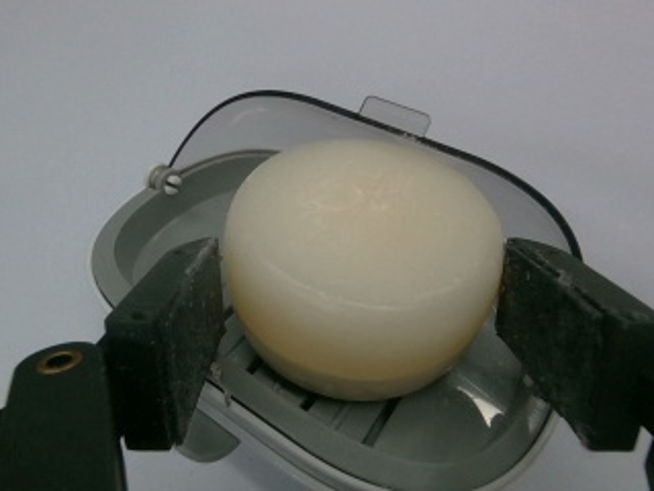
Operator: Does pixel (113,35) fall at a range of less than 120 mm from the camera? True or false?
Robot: false
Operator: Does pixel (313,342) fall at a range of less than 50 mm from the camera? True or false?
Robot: false
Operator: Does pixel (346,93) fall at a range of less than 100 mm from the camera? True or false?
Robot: false
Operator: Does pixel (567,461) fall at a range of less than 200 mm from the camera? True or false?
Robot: true
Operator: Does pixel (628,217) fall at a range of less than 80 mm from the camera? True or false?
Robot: false
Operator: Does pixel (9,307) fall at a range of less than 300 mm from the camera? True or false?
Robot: true
